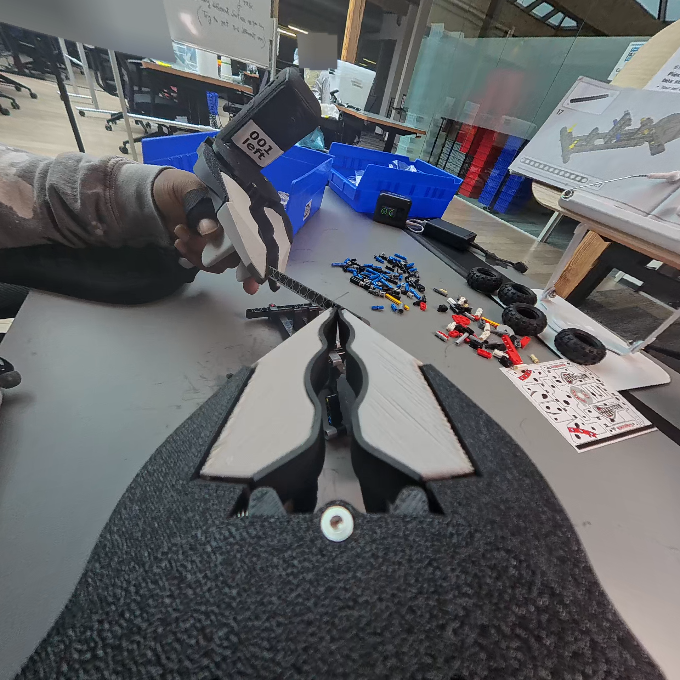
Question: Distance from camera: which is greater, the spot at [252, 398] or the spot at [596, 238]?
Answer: The spot at [596, 238].

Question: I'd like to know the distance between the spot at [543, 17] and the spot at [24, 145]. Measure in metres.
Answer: Roughly 5.81 m.

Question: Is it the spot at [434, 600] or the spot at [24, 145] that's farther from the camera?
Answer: The spot at [24, 145].

